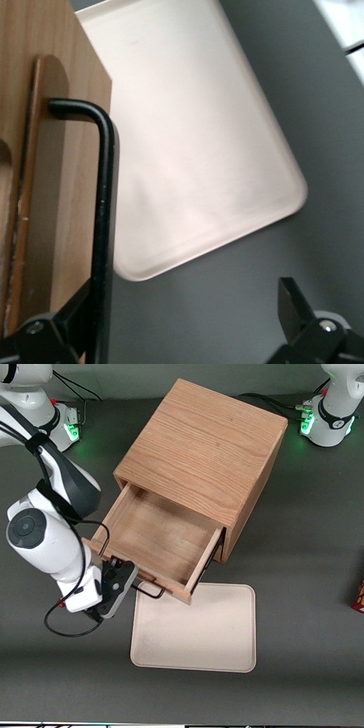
lateral move to align with the handle at pixel 103,228 (inches; count right as positive) = -1.4
the handle at pixel 103,228 z distance from camera (inches) = 4.9
